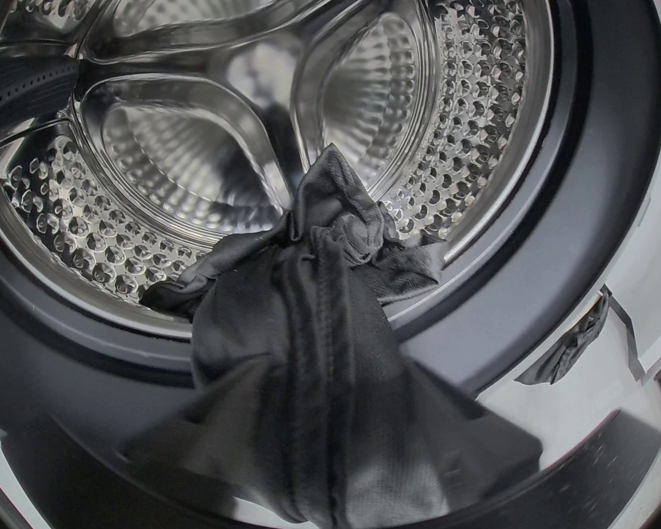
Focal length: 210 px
**the point at (314, 97) vs the point at (250, 172), which is further away**
the point at (250, 172)

**Is the point at (264, 138) or the point at (379, 173) the nearer one?**
the point at (264, 138)

**Estimate depth: the point at (307, 128). Measure in m.**
around 0.228 m

**Find the depth of the point at (371, 77). Measure in m.**
around 0.212 m

